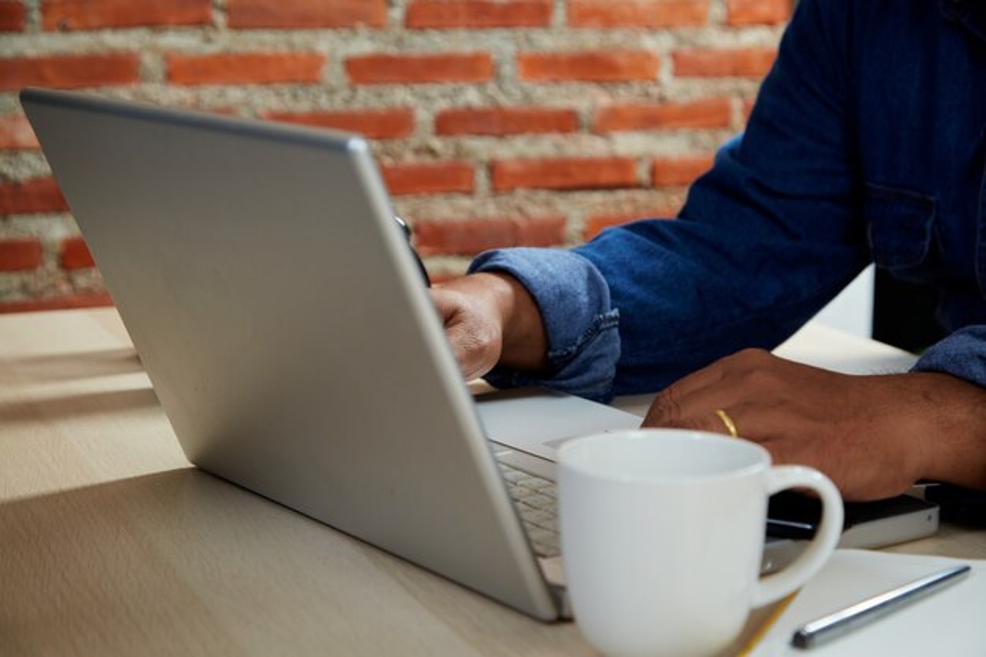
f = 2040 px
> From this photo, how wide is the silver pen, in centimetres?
1.1 cm
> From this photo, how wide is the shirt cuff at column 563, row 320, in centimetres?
13.0 cm
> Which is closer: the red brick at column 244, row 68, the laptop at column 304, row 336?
The laptop
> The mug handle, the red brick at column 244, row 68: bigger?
The red brick
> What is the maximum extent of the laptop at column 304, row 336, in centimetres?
40.3 cm
